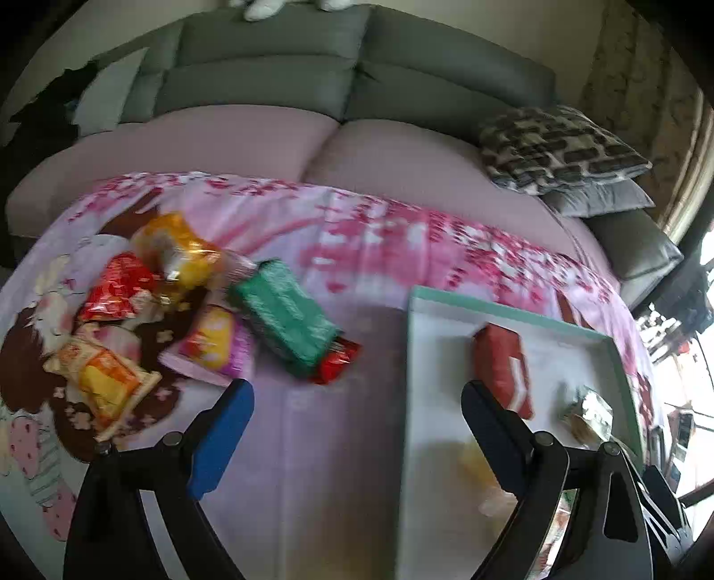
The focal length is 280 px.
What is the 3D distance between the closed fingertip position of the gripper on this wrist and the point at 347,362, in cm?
5.7

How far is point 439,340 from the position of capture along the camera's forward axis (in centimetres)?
22.2

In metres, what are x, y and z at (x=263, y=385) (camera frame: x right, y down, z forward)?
(-0.063, 0.054, 0.174)

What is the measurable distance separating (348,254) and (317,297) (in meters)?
0.06

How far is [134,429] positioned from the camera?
0.13 metres

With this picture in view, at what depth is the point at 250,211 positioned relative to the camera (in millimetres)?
285

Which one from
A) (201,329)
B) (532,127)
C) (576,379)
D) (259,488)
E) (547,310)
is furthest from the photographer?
(532,127)

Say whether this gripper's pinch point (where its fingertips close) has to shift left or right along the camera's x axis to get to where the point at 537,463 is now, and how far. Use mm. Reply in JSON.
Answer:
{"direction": "right", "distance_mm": 53}

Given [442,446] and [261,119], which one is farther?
[261,119]

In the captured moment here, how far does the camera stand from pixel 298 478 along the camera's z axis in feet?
0.46

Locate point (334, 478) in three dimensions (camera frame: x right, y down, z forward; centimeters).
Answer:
(-1.3, 10.6, 14.5)

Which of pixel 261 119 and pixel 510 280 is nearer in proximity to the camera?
pixel 510 280

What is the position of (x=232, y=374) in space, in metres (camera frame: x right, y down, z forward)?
(-0.078, 0.043, 0.159)

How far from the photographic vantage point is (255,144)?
454mm

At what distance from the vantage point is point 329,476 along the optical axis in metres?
0.14

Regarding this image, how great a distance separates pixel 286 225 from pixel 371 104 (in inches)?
28.37

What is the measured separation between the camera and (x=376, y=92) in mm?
681

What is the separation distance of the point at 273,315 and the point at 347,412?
0.08 m

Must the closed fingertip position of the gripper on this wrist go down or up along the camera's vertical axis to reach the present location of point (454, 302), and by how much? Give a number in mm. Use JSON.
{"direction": "up", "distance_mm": 38}

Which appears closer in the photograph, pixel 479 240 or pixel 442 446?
pixel 442 446

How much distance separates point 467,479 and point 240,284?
198 millimetres

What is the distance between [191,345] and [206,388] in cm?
3.4

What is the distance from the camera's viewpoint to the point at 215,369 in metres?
0.15

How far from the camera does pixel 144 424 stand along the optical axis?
5.29 inches

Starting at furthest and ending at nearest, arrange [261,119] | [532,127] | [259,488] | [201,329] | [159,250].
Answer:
[261,119] → [532,127] → [159,250] → [201,329] → [259,488]

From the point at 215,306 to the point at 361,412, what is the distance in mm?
121

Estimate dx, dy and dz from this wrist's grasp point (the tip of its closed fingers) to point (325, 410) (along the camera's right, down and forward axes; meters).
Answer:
(-0.020, 0.034, 0.041)
